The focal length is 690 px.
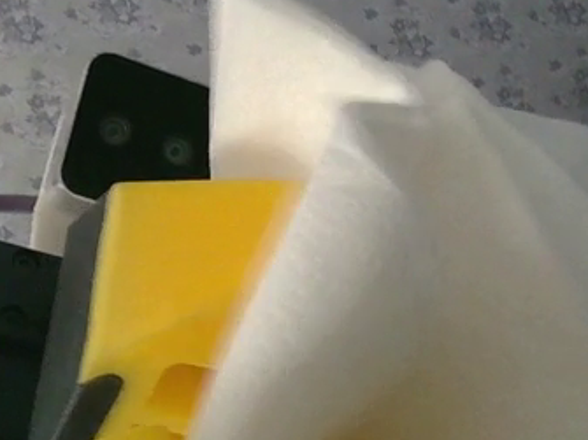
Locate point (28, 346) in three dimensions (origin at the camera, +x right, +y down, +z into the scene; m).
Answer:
(-0.058, 0.028, 0.146)

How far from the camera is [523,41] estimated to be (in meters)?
0.714

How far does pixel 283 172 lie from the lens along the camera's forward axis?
11.1cm

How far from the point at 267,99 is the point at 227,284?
3.2 centimetres

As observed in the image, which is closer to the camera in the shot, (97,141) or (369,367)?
(369,367)

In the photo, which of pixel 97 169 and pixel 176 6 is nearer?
pixel 97 169

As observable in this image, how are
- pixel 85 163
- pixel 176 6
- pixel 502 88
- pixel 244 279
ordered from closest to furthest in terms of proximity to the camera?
pixel 244 279 < pixel 85 163 < pixel 176 6 < pixel 502 88

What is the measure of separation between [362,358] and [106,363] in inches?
1.48

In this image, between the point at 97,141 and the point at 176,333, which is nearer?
the point at 176,333

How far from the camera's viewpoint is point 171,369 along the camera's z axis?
0.094 m

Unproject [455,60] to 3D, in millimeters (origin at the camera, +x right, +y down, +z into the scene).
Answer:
(155, -157, 694)

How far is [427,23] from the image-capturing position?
682 mm

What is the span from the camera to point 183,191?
0.345 feet

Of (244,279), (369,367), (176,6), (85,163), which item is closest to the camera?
(369,367)

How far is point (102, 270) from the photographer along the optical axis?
10.0cm

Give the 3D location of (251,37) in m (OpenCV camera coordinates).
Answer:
(-0.007, -0.029, 0.110)

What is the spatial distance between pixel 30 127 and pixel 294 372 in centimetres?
56.6

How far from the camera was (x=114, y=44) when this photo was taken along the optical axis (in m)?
0.594

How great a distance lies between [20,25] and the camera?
1.862ft

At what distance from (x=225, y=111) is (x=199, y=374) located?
47mm

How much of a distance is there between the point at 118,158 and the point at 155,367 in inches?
3.77

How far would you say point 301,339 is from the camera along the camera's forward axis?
0.232 feet
